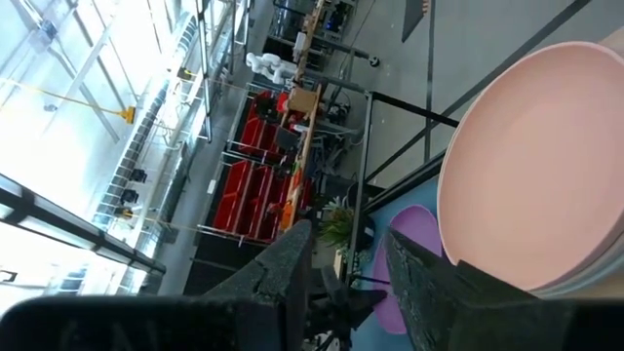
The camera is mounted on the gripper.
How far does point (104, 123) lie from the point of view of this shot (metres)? About 3.54 m.
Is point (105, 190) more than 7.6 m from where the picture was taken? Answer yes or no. No
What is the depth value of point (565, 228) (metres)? Point (565, 228) sits about 0.24 m away.
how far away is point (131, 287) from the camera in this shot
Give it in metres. I'd estimate 3.82 m.
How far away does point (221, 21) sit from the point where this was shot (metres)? Point (221, 21) sits about 4.41 m away.
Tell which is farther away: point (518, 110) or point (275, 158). Point (275, 158).
